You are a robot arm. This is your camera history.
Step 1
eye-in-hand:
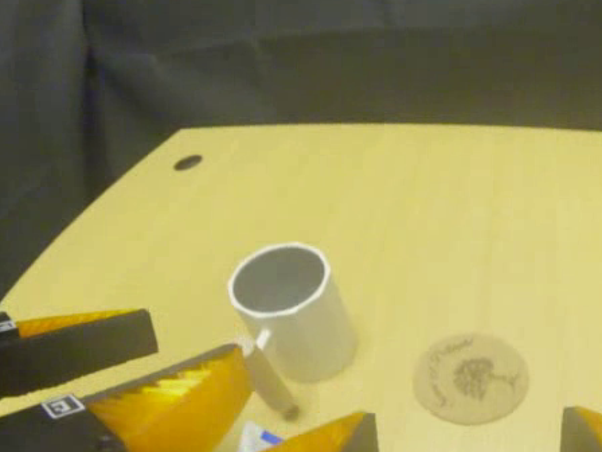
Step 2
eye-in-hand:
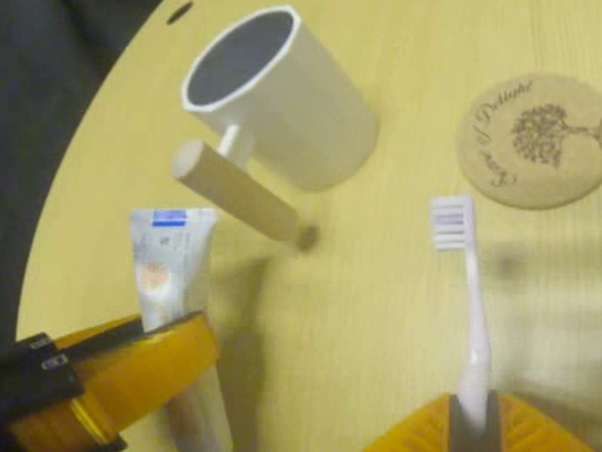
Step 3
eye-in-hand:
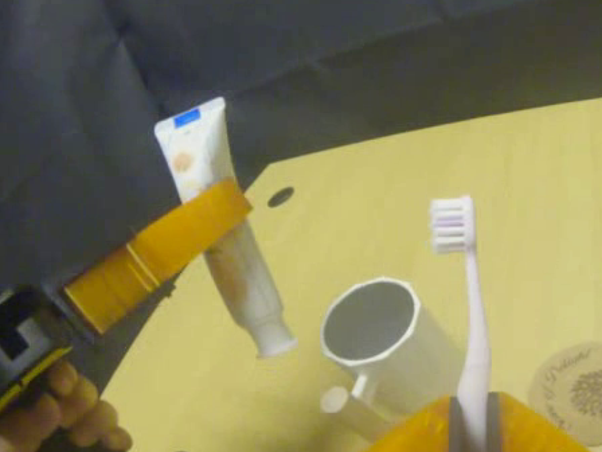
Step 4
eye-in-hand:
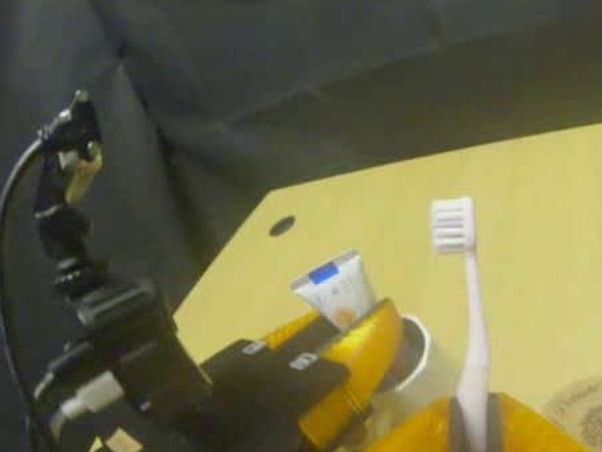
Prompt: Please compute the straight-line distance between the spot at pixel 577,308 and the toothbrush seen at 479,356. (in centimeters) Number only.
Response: 24.4

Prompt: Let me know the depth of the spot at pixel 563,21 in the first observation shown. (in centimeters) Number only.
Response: 49.3

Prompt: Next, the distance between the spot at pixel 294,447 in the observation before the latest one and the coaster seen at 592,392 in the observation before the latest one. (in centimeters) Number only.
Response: 26.8

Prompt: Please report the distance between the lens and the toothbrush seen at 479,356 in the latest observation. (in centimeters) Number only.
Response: 14.1

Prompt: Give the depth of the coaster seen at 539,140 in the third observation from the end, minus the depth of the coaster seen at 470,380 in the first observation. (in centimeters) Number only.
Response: -9.7

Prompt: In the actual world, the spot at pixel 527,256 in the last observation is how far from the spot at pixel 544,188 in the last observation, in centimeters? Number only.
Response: 13.7

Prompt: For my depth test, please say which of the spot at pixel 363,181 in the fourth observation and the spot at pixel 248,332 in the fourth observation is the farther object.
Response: spot at pixel 363,181 in the fourth observation

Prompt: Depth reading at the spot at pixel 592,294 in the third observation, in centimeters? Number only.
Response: 29.2

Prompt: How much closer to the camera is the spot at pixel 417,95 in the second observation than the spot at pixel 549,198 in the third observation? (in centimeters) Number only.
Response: 15.3

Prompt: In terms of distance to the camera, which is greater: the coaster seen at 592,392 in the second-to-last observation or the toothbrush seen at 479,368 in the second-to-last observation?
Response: coaster

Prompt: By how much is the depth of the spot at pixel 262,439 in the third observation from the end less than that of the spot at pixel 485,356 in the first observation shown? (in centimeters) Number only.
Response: 7.6

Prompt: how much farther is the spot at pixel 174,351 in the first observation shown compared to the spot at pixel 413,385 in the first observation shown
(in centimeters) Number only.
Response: 9.5

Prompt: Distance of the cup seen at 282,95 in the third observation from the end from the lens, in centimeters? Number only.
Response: 19.9

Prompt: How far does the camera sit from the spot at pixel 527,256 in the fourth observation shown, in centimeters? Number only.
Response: 39.9

